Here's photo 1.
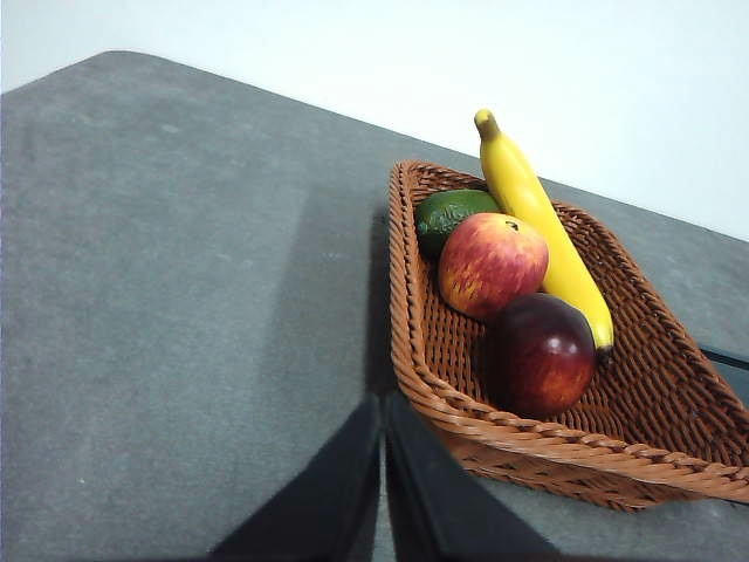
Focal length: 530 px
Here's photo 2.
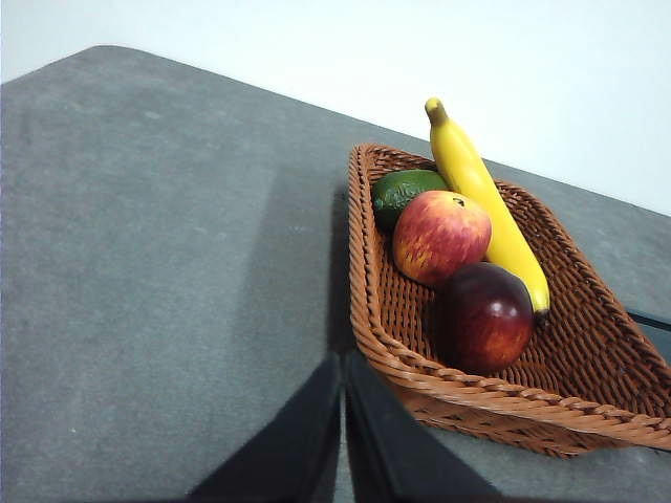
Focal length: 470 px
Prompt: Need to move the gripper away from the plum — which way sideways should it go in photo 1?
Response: left

